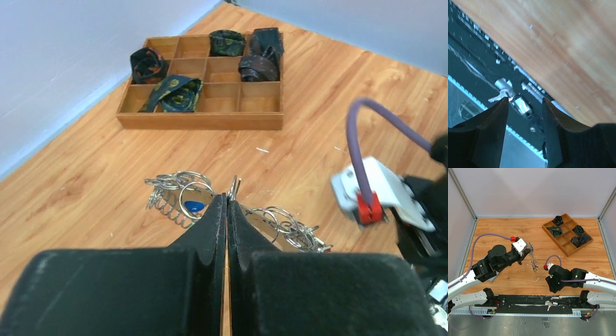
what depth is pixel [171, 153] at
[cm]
about 56.3 centimetres

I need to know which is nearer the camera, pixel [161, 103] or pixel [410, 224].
pixel [410, 224]

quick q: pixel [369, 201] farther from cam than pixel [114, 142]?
no

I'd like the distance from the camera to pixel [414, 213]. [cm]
about 22.9 centimetres

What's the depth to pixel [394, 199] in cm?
about 21.5 centimetres

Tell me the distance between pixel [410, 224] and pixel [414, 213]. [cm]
about 1.3 centimetres

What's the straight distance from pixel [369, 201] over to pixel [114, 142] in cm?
about 53.1 centimetres

